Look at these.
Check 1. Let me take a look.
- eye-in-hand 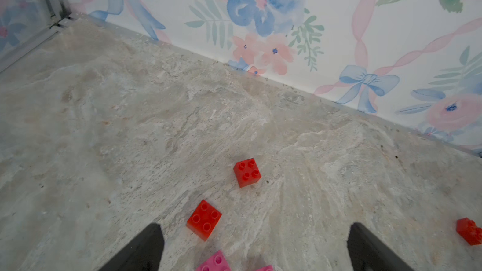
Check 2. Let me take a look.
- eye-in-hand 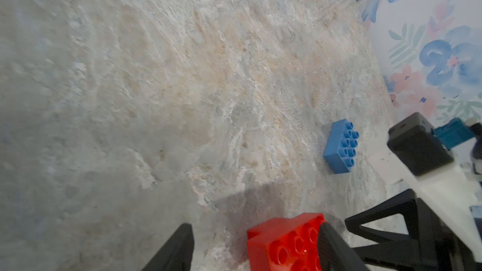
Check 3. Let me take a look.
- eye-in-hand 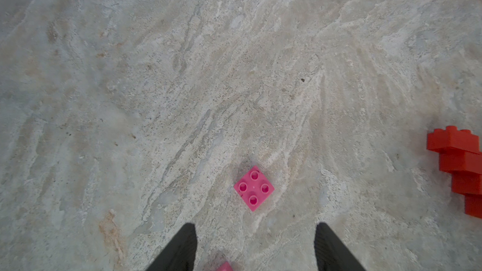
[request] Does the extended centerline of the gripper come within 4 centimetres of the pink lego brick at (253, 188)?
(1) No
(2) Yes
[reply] 1
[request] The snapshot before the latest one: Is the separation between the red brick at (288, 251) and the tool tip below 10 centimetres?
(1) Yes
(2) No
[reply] 1
